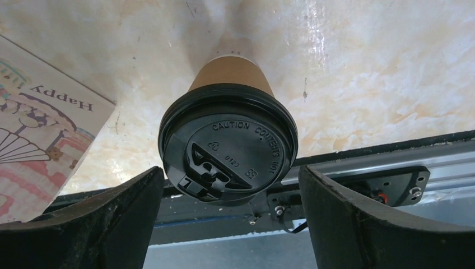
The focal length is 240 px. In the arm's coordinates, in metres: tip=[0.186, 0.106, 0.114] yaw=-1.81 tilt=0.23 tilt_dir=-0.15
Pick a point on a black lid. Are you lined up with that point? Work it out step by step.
Black lid: at (228, 142)
Where the gripper would land: (231, 168)
Error right in the image ≈ -0.002 m
Error up in the image ≈ 0.019 m
Image right, in the arm's axes = (cos(yaw), sin(yaw)) = (cos(-1.81), sin(-1.81)) = (-0.237, -0.972)
Image up, in the arm's axes = (-sin(yaw), cos(yaw)) = (0.972, -0.237)
Move = error right * image right + error up * image up = -0.002 * (-0.237, -0.972) + 0.019 * (0.972, -0.237) = (0.019, -0.003) m
Goal = tip + move = (0.186, 0.106) + (0.019, -0.003) = (0.205, 0.103) m
Distance to move = sqrt(0.019^2 + (-0.003)^2) = 0.019 m
Lined up (within 0.02 m)? 0.019 < 0.02, so yes
